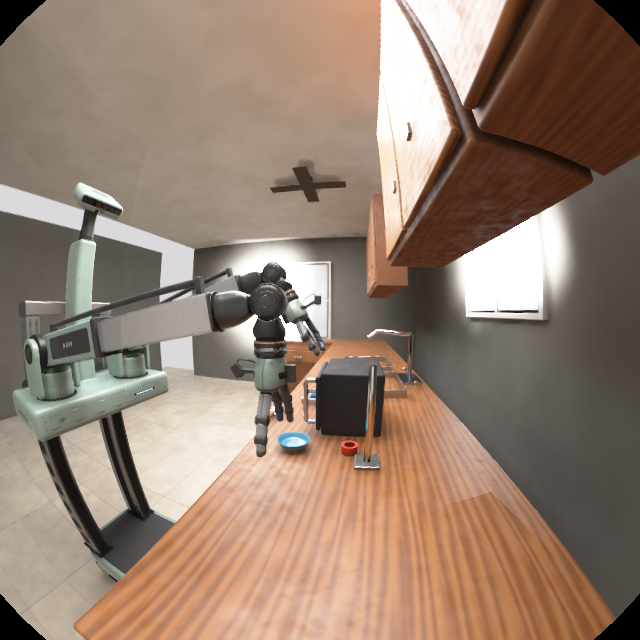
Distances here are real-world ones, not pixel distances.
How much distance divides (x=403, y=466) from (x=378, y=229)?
5.731 feet

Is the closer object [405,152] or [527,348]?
[405,152]

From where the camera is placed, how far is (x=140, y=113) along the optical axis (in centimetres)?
90.6

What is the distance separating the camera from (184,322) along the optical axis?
40.8 cm

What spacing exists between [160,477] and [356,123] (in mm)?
2961

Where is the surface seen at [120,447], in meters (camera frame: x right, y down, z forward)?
(-0.897, 0.573, 0.789)

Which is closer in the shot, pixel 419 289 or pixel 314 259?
pixel 419 289

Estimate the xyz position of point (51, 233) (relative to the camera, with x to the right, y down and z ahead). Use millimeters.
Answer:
(-3837, -1236, 1994)

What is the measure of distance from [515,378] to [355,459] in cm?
113.8

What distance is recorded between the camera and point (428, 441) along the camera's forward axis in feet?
2.294

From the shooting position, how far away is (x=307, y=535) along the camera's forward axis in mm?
350

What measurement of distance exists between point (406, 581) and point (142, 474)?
2172 mm

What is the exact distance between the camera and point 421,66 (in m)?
0.255

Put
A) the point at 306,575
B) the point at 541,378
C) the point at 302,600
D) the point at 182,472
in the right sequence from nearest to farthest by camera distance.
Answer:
the point at 302,600, the point at 306,575, the point at 541,378, the point at 182,472

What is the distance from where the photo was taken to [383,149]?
90.3 cm

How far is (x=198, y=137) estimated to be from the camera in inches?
51.89

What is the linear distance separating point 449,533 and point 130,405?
959 millimetres

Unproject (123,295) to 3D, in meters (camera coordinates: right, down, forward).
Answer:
(-3.596, -0.448, 3.662)

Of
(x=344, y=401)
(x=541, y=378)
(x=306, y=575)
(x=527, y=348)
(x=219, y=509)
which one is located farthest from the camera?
(x=527, y=348)

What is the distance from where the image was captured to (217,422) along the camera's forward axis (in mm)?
2698

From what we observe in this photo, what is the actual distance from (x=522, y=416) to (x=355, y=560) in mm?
1260

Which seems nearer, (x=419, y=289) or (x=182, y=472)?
(x=182, y=472)

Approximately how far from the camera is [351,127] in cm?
134.1
